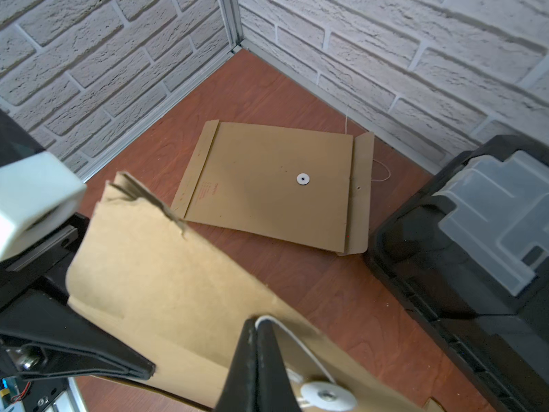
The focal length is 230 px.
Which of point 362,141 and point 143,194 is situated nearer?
point 143,194

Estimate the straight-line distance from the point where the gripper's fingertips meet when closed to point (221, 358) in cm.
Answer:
2.7

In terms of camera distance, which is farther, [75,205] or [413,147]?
[413,147]

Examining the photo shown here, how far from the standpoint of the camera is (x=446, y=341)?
0.284m

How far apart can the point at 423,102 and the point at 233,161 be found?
1.182ft

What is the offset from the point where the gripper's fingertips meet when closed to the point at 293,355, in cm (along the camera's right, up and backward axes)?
(1.4, -1.0, -0.4)

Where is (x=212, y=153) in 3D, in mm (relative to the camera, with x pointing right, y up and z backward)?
(-139, 108, -502)

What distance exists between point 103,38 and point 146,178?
0.876 feet

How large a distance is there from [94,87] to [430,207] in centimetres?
63.9

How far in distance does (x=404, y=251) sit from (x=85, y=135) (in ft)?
2.190

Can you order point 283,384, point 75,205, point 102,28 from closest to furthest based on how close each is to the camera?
point 283,384 < point 75,205 < point 102,28

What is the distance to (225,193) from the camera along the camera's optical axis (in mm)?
464

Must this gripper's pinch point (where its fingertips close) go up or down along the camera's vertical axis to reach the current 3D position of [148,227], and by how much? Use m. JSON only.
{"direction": "up", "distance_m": 0.041}

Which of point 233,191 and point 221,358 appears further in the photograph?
point 233,191

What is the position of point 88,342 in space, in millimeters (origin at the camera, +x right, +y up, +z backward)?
(-102, -70, -121)

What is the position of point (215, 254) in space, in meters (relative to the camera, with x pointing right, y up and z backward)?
(-0.023, -0.017, -0.086)

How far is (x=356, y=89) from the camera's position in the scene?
492 millimetres

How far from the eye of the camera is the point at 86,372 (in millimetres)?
137

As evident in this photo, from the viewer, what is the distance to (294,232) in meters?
0.420

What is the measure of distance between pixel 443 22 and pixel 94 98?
641 millimetres

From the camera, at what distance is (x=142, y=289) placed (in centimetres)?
9.6

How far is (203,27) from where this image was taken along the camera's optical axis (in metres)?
0.572

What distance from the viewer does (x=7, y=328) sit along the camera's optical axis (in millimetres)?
114

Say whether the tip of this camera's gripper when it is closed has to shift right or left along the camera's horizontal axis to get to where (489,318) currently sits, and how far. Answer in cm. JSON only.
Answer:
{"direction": "right", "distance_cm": 19.9}

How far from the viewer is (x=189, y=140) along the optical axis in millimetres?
525

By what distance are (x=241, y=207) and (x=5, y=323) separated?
34.8cm

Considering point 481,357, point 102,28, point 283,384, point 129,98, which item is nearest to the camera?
point 283,384
